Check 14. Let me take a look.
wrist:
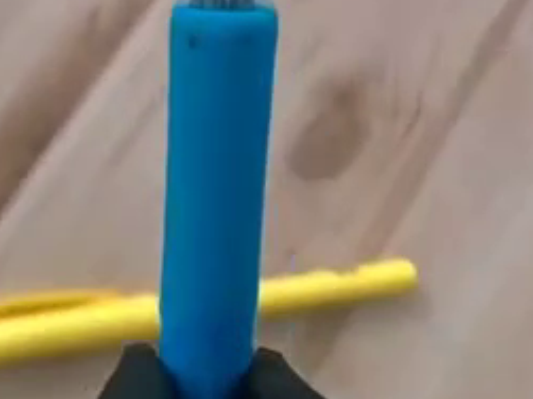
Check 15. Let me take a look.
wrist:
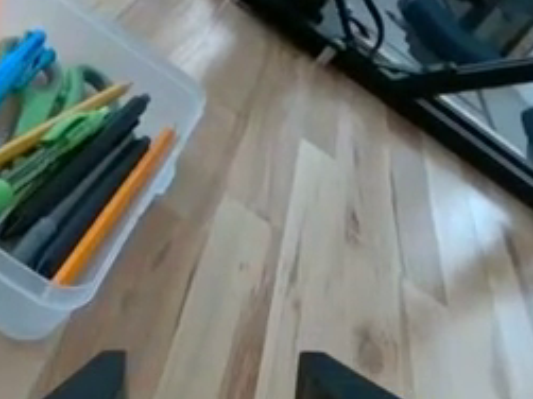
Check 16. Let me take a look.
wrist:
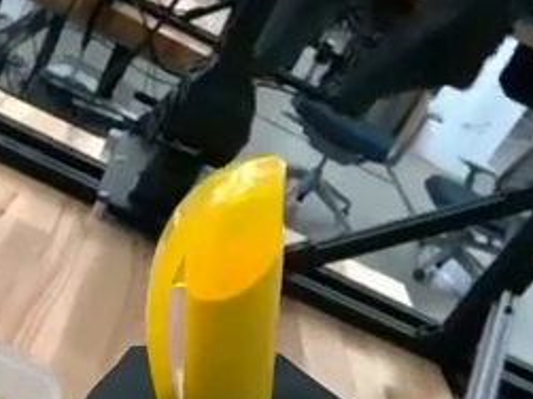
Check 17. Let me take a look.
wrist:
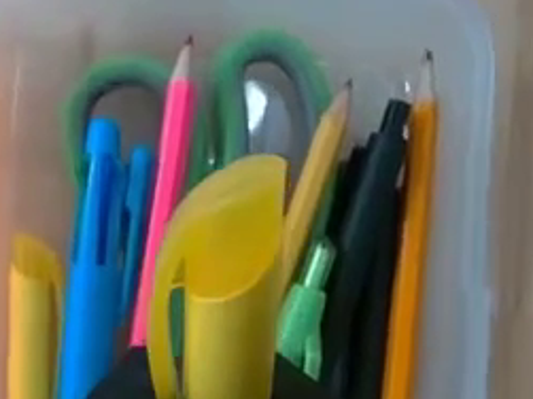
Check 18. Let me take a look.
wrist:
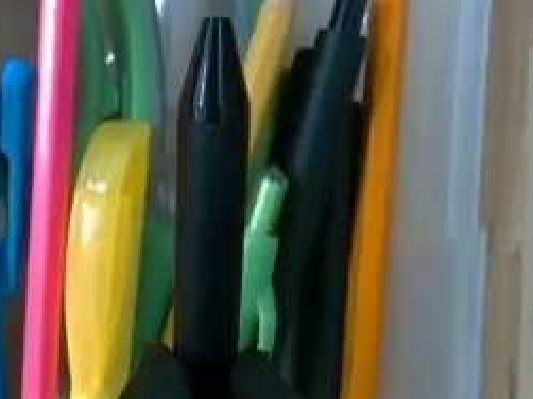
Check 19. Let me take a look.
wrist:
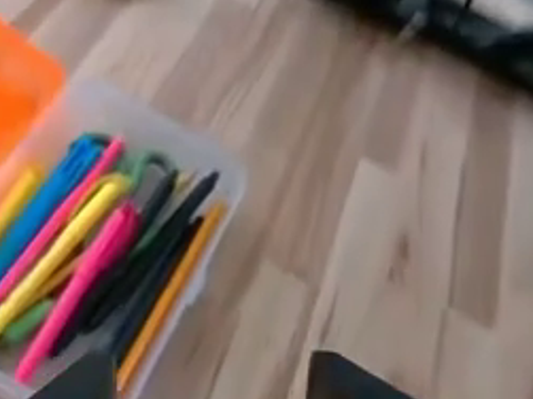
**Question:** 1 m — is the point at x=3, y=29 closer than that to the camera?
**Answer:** Yes.

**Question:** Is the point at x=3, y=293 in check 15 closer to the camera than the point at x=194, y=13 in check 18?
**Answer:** No.

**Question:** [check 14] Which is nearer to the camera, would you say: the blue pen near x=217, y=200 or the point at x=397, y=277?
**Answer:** The blue pen near x=217, y=200.

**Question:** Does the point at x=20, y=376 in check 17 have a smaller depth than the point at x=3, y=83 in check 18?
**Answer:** No.

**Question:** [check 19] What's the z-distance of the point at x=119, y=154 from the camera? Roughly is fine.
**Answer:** 0.44 m.

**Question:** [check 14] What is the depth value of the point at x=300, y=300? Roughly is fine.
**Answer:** 0.20 m.

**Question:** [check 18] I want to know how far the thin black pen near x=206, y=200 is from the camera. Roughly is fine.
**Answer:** 0.09 m.

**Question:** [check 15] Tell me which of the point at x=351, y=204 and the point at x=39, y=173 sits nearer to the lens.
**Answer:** The point at x=39, y=173.

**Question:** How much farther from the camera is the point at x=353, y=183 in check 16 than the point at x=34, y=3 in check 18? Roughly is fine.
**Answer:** 4.06 m.

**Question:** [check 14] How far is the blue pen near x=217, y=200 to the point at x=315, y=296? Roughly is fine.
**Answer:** 0.12 m.

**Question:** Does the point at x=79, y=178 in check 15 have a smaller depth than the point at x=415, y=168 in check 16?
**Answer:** Yes.

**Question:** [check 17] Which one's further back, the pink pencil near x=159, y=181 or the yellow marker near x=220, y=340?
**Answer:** The pink pencil.

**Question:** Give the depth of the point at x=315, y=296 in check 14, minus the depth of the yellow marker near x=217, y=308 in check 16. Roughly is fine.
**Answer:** 0.12 m.

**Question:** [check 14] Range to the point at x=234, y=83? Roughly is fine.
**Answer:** 0.08 m.

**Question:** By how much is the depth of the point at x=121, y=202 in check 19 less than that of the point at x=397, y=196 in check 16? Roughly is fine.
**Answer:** 3.94 m.

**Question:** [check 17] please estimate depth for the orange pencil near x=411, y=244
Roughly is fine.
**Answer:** 0.19 m.

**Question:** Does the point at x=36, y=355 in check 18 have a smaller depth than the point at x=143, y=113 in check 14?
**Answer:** Yes.

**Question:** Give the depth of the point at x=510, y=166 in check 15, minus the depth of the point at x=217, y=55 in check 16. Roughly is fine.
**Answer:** 0.12 m.

